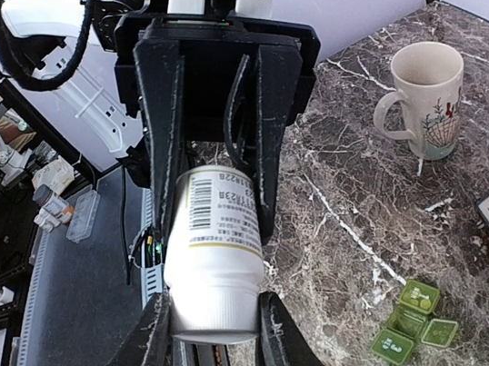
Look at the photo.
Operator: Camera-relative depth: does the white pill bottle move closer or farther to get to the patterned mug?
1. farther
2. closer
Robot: 1. farther
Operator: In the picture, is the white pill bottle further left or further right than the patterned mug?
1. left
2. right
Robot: 1. left
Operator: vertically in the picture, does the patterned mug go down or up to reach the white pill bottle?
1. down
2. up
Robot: 1. down
